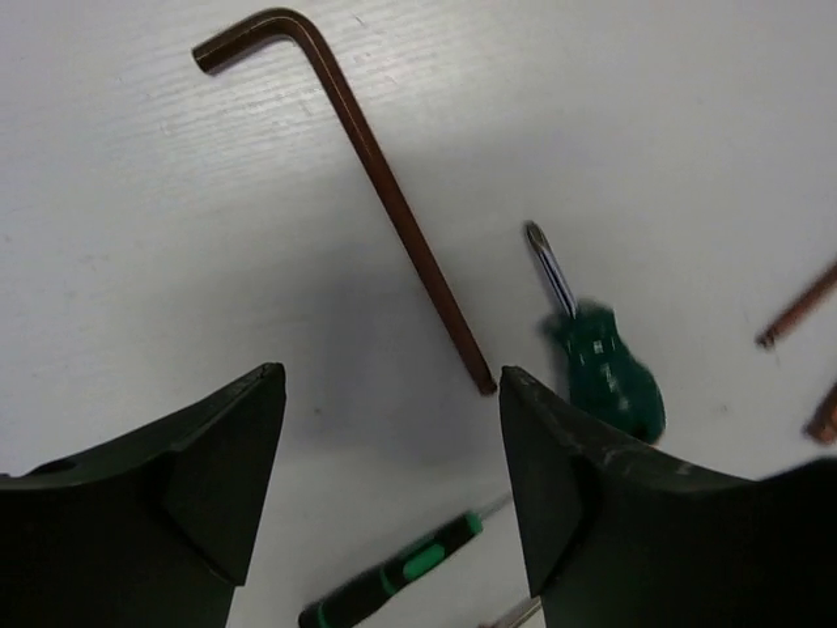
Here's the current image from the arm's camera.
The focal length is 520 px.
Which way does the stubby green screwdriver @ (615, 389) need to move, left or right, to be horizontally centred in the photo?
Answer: left
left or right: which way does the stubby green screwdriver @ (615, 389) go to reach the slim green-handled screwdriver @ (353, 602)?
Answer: left
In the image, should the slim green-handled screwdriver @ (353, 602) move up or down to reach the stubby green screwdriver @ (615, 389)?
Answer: up
